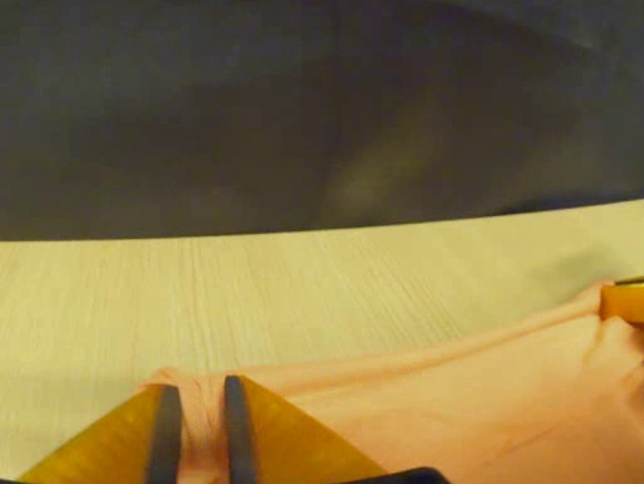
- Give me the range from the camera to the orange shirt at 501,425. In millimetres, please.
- 171 millimetres
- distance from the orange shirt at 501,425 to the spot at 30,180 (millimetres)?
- 333 millimetres
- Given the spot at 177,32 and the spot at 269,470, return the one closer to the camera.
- The spot at 269,470
